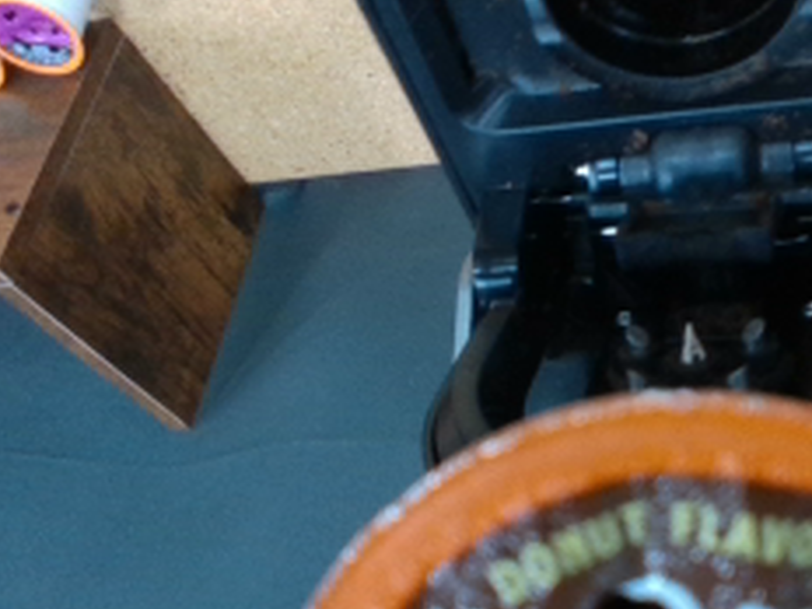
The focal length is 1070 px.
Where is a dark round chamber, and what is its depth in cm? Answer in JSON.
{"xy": [649, 15], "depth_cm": 21.9}
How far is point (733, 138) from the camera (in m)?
0.225
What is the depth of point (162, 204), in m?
0.616
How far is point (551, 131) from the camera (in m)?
0.232
